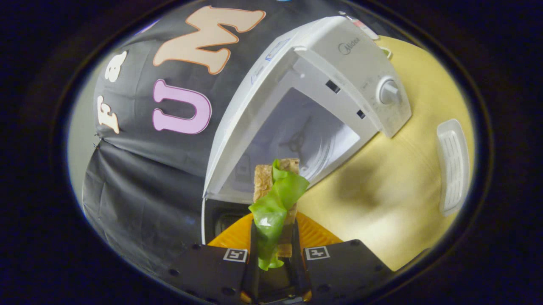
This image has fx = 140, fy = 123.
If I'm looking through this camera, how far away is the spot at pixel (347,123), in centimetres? 18.3
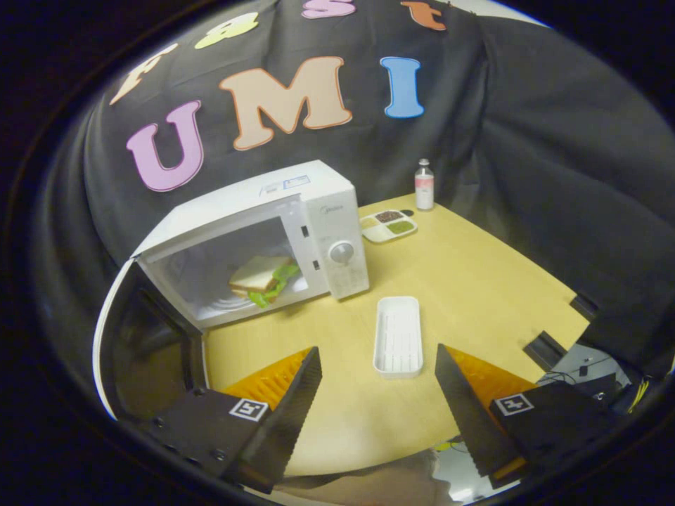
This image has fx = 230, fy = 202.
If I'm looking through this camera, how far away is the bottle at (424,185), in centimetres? 63.1
